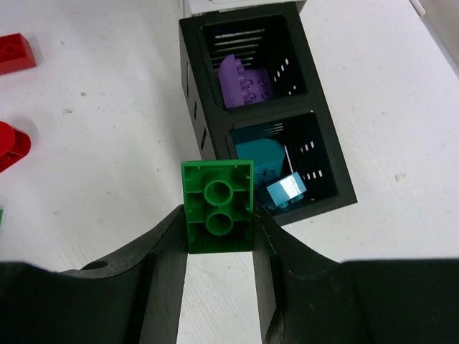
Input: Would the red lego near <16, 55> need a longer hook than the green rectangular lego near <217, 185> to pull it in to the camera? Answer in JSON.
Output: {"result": "yes"}
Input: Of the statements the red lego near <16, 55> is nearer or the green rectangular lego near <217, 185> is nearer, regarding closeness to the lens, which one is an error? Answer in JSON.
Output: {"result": "the red lego is nearer"}
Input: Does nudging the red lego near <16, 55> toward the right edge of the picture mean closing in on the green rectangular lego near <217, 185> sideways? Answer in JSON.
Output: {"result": "yes"}
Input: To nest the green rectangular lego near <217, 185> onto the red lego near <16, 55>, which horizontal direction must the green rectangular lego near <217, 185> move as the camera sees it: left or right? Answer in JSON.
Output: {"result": "left"}
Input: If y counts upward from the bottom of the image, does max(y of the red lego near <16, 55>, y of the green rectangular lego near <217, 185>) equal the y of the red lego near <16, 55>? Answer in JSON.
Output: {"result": "yes"}
